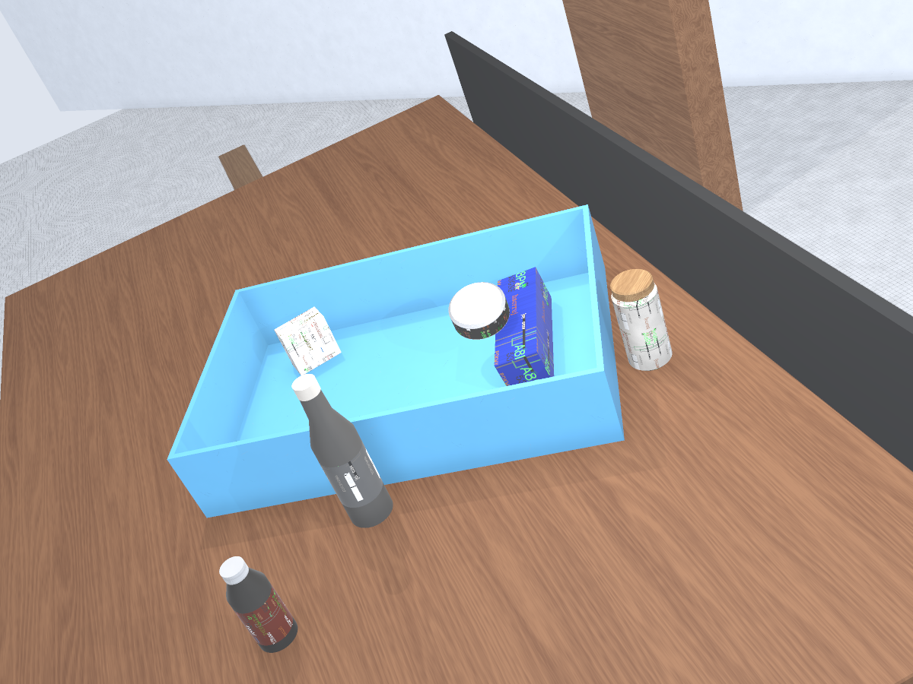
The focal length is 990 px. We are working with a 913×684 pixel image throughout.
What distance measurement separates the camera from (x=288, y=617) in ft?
3.84

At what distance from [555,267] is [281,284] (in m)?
0.45

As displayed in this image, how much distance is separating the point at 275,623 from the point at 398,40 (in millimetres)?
3364

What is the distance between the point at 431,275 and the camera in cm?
159.8

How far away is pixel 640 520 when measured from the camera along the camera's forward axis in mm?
1156

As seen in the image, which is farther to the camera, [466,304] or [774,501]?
[466,304]

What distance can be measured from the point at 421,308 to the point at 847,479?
758mm

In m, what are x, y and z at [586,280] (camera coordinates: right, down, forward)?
(0.205, -0.097, 1.562)

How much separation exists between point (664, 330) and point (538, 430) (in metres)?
0.23

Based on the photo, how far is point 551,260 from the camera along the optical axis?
1.57 m

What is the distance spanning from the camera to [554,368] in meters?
1.42

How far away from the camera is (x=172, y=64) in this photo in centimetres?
499.6

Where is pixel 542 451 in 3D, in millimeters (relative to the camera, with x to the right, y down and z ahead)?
(112, 142, 1285)

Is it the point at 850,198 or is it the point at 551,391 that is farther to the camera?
the point at 850,198

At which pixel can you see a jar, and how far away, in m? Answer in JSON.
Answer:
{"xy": [641, 319], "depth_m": 1.294}

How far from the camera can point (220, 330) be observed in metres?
1.56

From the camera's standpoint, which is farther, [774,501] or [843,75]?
[843,75]

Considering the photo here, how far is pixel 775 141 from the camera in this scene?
10.118ft

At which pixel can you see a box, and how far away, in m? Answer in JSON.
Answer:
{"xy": [307, 340], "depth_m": 1.579}
